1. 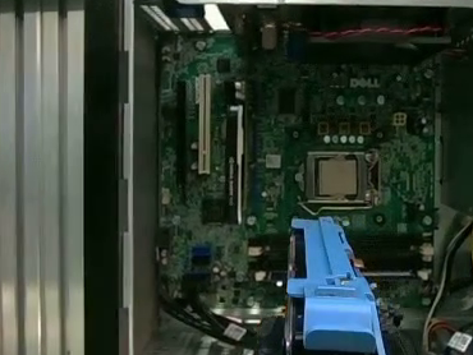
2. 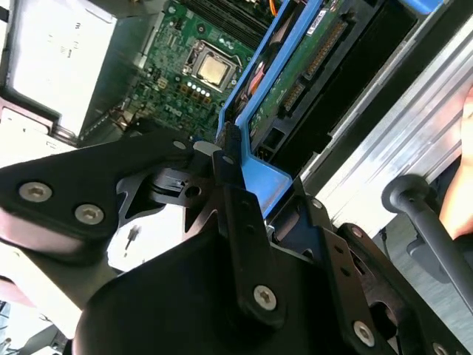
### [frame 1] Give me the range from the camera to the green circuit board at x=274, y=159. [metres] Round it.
0.45m

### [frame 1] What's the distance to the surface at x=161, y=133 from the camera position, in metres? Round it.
0.46m

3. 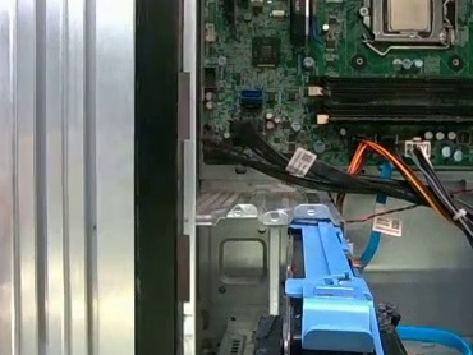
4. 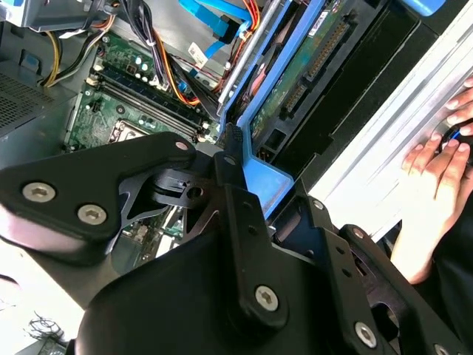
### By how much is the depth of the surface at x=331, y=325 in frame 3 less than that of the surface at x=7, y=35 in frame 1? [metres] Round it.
0.35m

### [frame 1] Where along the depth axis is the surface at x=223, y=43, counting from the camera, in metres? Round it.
0.45m

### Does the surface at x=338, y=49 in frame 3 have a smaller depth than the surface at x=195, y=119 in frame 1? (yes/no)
yes

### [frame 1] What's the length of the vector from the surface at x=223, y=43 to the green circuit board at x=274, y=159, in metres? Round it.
0.11m

